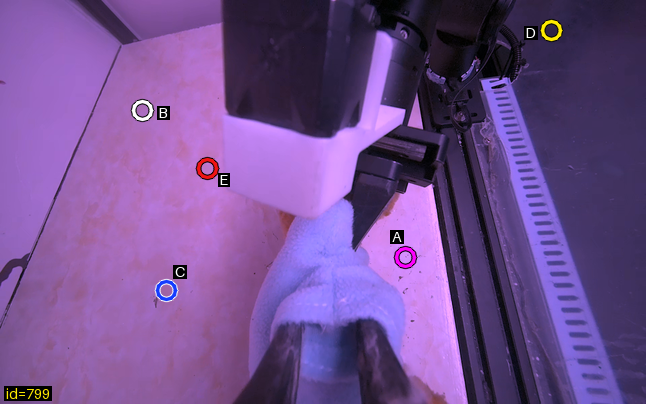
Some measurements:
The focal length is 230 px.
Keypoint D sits 36 cm from the camera.
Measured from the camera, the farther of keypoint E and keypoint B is keypoint B.
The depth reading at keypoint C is 34 cm.
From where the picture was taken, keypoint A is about 29 cm away.
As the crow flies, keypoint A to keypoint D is 41 cm.
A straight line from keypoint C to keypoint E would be 19 cm long.
